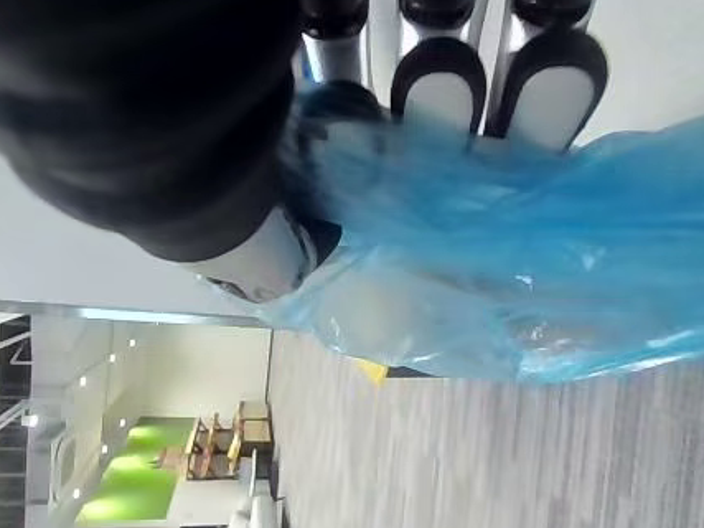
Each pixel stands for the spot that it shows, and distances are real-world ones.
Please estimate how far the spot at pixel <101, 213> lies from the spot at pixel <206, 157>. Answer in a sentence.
The distance separating the spot at pixel <101, 213> and the spot at pixel <206, 157> is roughly 1.7 cm.
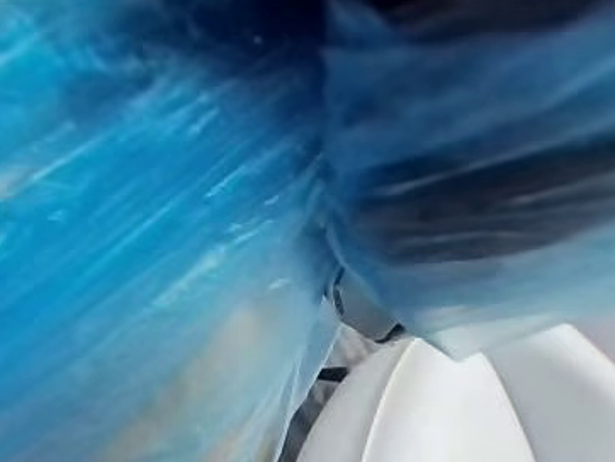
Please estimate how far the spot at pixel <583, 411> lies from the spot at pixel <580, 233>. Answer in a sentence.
The distance separating the spot at pixel <583, 411> and the spot at pixel <580, 233> is roughly 91.9 cm.
